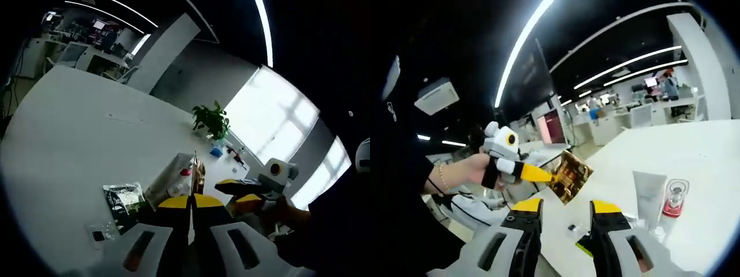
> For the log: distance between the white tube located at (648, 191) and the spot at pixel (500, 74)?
Estimated: 3.390m.
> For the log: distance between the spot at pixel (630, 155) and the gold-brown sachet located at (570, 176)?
Estimated: 0.562m.
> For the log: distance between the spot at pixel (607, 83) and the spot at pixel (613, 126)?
Estimated: 3.132m.
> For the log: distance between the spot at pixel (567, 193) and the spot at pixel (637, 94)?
Estimated: 4.995m.
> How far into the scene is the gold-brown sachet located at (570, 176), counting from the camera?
0.165m, roughly.
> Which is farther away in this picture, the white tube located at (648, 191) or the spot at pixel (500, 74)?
Farther: the spot at pixel (500, 74)
